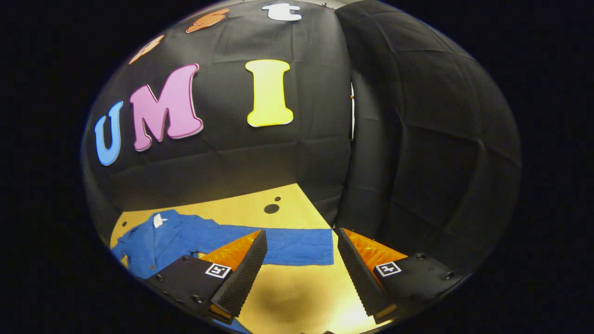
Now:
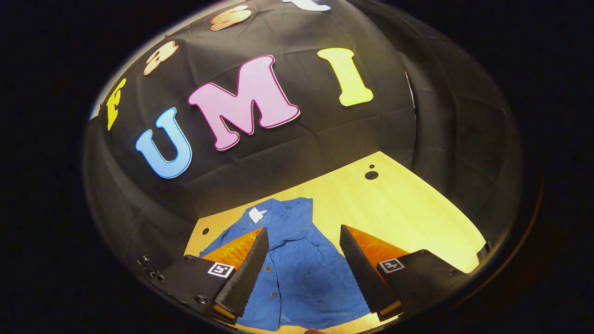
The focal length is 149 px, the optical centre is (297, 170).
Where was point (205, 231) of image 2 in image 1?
[124, 223]
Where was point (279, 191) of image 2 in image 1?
[183, 204]
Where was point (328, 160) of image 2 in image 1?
[229, 182]
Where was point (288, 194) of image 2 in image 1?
[188, 209]
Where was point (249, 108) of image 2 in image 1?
[163, 116]
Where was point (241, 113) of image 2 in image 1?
[156, 119]
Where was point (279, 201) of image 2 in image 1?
[178, 213]
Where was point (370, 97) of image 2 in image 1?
[288, 120]
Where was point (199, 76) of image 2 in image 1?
[145, 77]
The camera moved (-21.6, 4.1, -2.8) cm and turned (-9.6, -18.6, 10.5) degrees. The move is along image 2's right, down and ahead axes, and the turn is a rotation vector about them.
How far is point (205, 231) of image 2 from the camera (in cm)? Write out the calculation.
Same point in image 1: (124, 223)
Lens distortion: too large to triangulate
Depth ≈ 61.6 cm
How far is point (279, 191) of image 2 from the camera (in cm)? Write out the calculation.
Same point in image 1: (183, 204)
Lens distortion: too large to triangulate
Depth ≈ 70.6 cm
